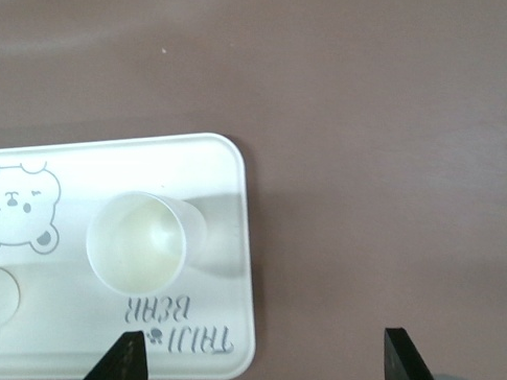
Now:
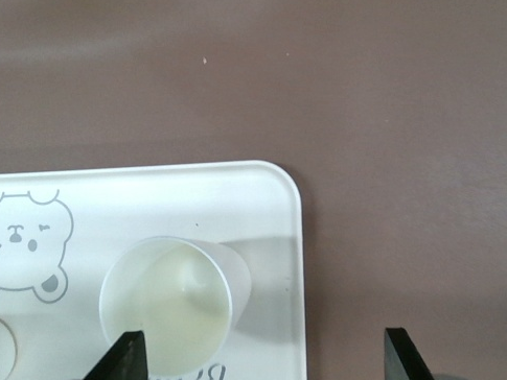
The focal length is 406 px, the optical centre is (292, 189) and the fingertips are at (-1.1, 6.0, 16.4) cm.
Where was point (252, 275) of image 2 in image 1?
[207, 224]
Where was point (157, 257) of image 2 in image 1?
[130, 210]
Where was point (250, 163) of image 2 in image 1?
[203, 135]
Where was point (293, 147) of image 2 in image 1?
[238, 121]
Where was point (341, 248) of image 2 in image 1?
[278, 202]
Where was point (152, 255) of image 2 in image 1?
[126, 209]
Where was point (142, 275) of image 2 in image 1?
[119, 226]
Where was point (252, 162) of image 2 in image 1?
[204, 134]
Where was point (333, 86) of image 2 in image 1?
[270, 70]
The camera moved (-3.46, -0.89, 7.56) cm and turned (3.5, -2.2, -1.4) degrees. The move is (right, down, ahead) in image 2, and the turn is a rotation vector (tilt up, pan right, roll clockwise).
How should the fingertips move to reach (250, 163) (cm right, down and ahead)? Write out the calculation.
Match in image 1: (203, 135)
Lens distortion: small
Without the rotation = (203, 135) rotated by (-3.5, 2.2, 1.4) degrees = (221, 158)
Parallax in x = 221 − 250 = -29 px
Pixels from centre = 221 − 292 = -71 px
Depth = (focal length × move right − pixels from centre × move ahead) / parallax = (406 × (-3.46) − (-71) × 7.56) / (-29) = (-1404.76 − (-536.76)) / (-29) = -868 / (-29) = 29.9 cm
Right of the camera = (x − centre x) × depth / focal length = (250 − 292) × 29.9 / 406 = -3.1 cm
Down from the camera = (y − centre y) × depth / focal length = (163 − 189) × 29.9 / 406 = -1.9 cm
From the fingertips = (right, down, depth) − fingertips = (-3.1, -1.9, 29.9) − (-1.1, 6.0, 16.4) = (-2.0, -7.9, 13.5) cm
Between the fingers? no
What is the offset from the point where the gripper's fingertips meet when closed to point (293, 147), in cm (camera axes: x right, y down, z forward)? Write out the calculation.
Match in image 1: (238, 121)
Lens distortion: small
Without the rotation = (238, 121) rotated by (-3.5, 2.2, 1.4) degrees = (256, 145)
Parallax in x = 256 − 293 = -37 px
Pixels from centre = 256 − 292 = -36 px
Depth = (focal length × move right − pixels from centre × move ahead) / parallax = (406 × (-3.46) − (-36) × 7.56) / (-37) = (-1404.76 − (-272.16)) / (-37) = -1132.6 / (-37) = 30.6 cm
Right of the camera = (x − centre x) × depth / focal length = (293 − 292) × 30.6 / 406 = 0.1 cm
Down from the camera = (y − centre y) × depth / focal length = (147 − 189) × 30.6 / 406 = -3.2 cm
From the fingertips = (right, down, depth) − fingertips = (0.1, -3.2, 30.6) − (-1.1, 6.0, 16.4) = (1.2, -9.2, 14.2) cm
Between the fingers? no
